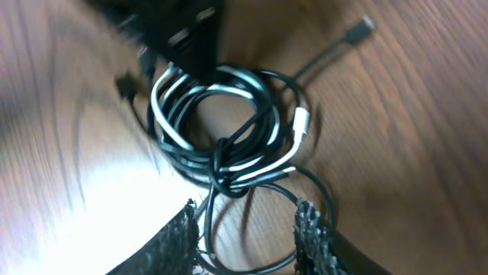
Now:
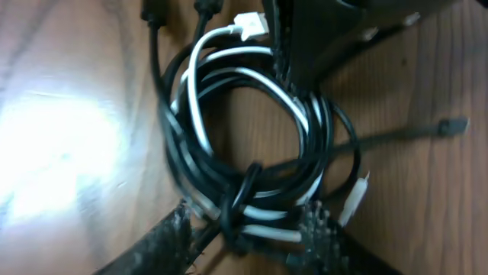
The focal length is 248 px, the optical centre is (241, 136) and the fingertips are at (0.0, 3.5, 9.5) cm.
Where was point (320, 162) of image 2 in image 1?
[266, 113]
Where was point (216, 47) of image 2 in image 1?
[166, 89]
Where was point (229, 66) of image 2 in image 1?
[184, 94]
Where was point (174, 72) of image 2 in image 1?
[152, 118]
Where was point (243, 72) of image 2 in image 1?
[193, 91]
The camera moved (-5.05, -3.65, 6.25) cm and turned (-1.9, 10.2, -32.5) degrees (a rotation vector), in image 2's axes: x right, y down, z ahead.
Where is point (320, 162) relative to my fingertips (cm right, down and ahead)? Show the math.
In image 1: (266, 113)
Lens distortion: small
Corrected for the turn = (266, 113) rotated by (1.9, -10.2, 32.5) degrees = (235, 110)
Disparity in x = 235 - 320 = -85 px
Pixels from centre = 235 - 241 = -6 px
Depth = (focal length * move right - pixels from centre * move ahead) / disparity = (248 * (-5.05) - (-6) * 6.25) / (-85) = (-1252.4 - (-37.5)) / (-85) = -1214.9 / (-85) = 14.3 cm
Right of the camera = (x - centre x) * depth / focal length = (320 - 241) * 14.3 / 248 = 4.6 cm
Down from the camera = (y - centre y) * depth / focal length = (162 - 136) * 14.3 / 248 = 1.5 cm
Offset = (right, down, depth) - fingertips = (4.6, 1.5, 14.3) - (0.0, 3.5, 9.5) = (4.6, -2.0, 4.8) cm
Is that point where the fingertips would close? no
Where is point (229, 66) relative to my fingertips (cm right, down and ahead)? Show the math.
In image 1: (184, 94)
Lens distortion: small
Corrected for the turn = (184, 94) rotated by (1.9, -10.2, 32.5) degrees = (173, 46)
Disparity in x = 173 - 229 = -56 px
Pixels from centre = 173 - 241 = -68 px
Depth = (focal length * move right - pixels from centre * move ahead) / disparity = (248 * (-5.05) - (-68) * 6.25) / (-56) = (-1252.4 - (-425)) / (-56) = -827.4 / (-56) = 14.8 cm
Right of the camera = (x - centre x) * depth / focal length = (229 - 241) * 14.8 / 248 = -0.7 cm
Down from the camera = (y - centre y) * depth / focal length = (66 - 136) * 14.8 / 248 = -4.2 cm
Offset = (right, down, depth) - fingertips = (-0.7, -4.2, 14.8) - (0.0, 3.5, 9.5) = (-0.7, -7.7, 5.3) cm
Is that point where the fingertips would close? no
